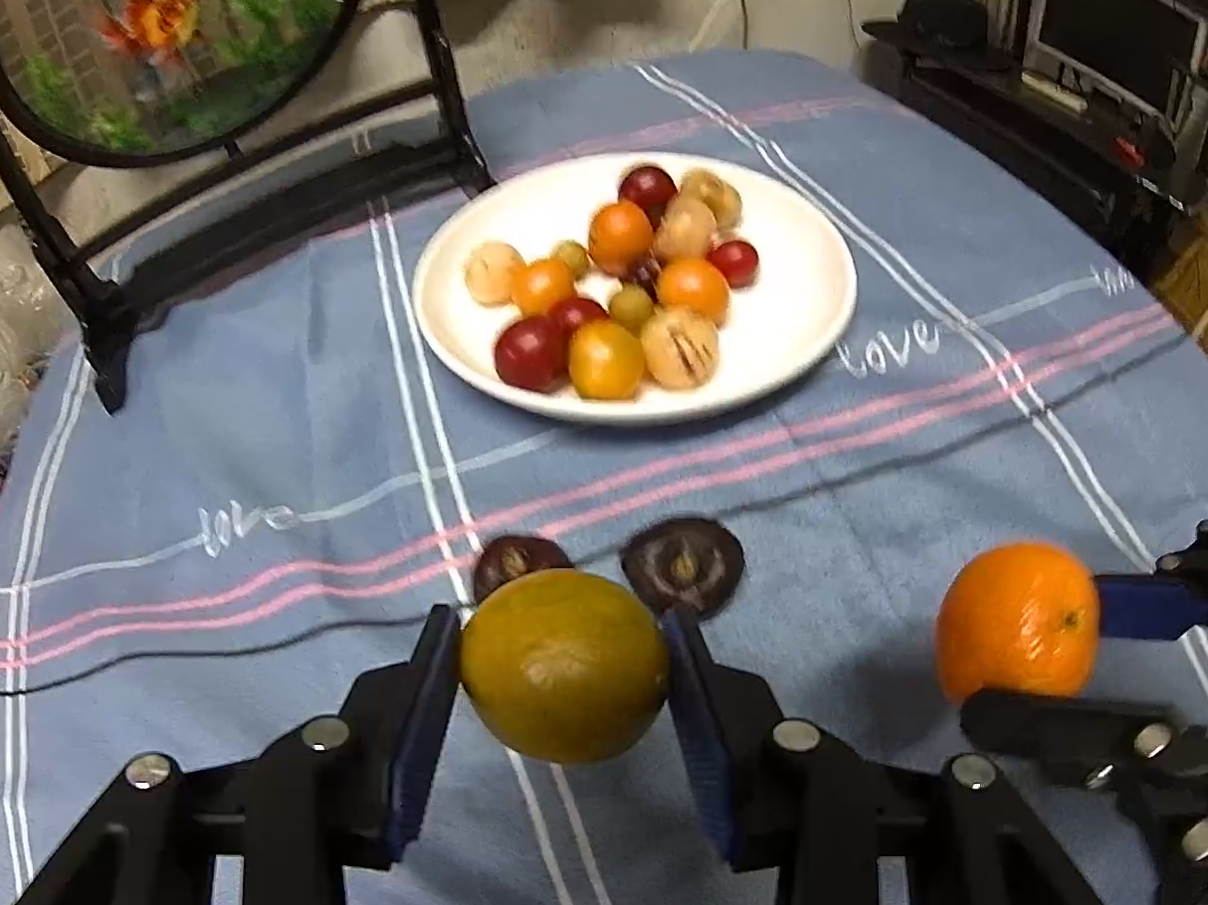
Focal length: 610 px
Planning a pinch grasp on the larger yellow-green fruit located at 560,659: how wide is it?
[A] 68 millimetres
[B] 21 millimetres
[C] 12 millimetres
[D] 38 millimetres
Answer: [D] 38 millimetres
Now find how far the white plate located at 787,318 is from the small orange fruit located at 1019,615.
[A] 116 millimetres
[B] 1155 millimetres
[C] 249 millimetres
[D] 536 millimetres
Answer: [C] 249 millimetres
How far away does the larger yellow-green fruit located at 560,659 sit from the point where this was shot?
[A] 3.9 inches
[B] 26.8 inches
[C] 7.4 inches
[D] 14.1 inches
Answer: [A] 3.9 inches
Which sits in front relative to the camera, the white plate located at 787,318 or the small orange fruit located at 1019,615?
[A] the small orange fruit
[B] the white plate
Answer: [A] the small orange fruit
